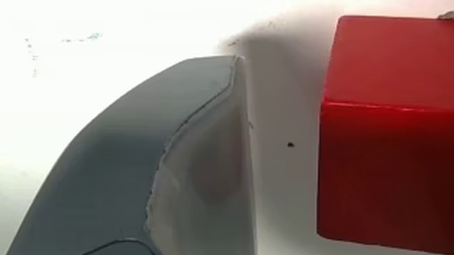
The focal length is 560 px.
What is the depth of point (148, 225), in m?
0.077
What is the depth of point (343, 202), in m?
0.121
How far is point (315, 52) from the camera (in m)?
0.149
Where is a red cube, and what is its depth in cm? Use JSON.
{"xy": [427, 106], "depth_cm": 10.6}
